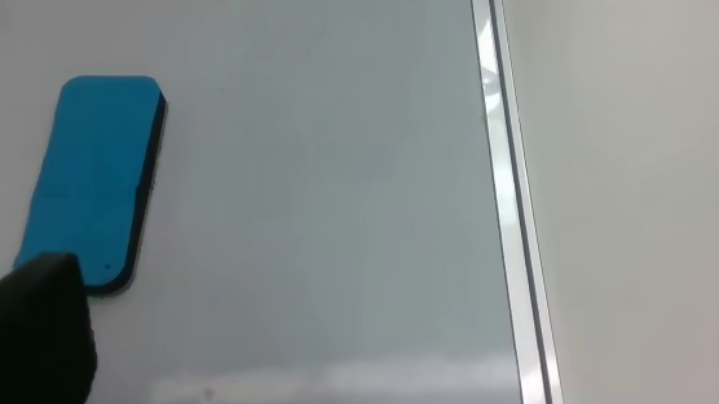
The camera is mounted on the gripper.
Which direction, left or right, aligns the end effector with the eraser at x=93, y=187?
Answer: Pretty sure it's left.
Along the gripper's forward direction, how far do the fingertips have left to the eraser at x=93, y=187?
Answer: Looks like 9.1in.
